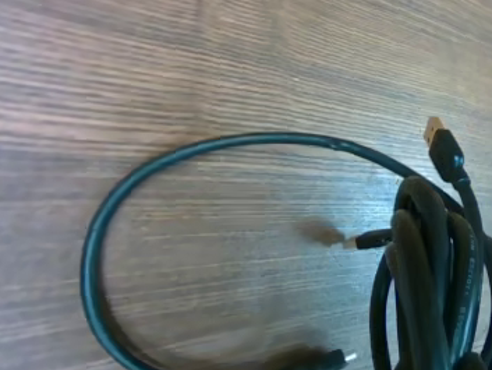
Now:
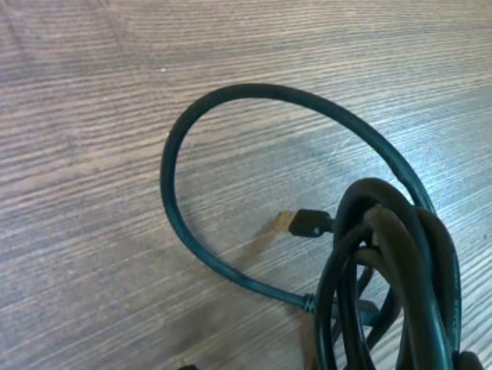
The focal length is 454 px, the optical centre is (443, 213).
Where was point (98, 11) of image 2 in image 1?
[269, 11]
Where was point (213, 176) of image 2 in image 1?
[294, 188]
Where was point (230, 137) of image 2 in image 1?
[322, 158]
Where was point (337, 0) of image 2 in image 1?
[455, 73]
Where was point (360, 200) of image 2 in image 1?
moved
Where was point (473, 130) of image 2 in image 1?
out of view
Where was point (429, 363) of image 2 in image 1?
on the gripper
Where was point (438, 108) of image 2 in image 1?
out of view
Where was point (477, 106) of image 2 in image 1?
out of view
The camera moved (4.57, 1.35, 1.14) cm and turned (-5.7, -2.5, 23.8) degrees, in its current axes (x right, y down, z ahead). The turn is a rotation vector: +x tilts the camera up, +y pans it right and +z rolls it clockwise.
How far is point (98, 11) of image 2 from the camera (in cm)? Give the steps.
In image 1: (269, 11)
Lens distortion: too large to triangulate
Estimated depth ≈ 20.9 cm
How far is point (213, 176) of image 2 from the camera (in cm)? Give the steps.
In image 1: (294, 188)
Lens distortion: small
Without the rotation = (294, 188) rotated by (5.7, 2.5, -23.8) degrees = (308, 202)
Shift in x = 308 - 213 = 95 px
Pixels from centre = 308 - 443 = -135 px
Depth = (focal length * move right - pixels from centre * move ahead) / shift = (454 * 4.57 - (-135) * 1.14) / 95 = (2074.78 - (-153.9)) / 95 = 2228.68 / 95 = 23.5 cm
